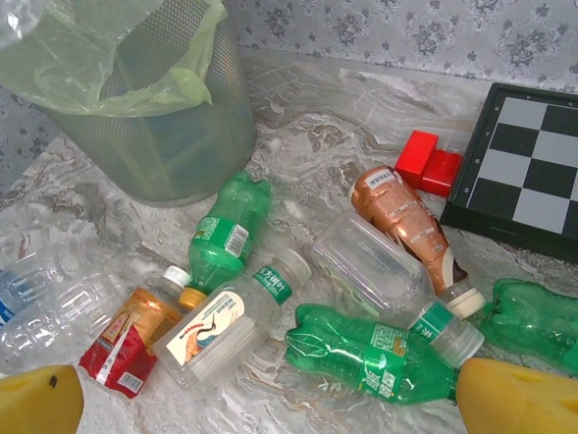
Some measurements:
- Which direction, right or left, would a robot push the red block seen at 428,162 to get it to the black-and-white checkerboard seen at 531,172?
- right
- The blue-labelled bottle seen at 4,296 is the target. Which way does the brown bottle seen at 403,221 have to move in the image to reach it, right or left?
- left
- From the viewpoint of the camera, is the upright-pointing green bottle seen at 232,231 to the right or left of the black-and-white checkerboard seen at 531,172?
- left
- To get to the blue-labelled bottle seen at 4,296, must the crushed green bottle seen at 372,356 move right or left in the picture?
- left
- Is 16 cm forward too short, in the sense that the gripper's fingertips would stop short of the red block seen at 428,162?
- yep
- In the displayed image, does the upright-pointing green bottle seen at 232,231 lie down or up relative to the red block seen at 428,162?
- down
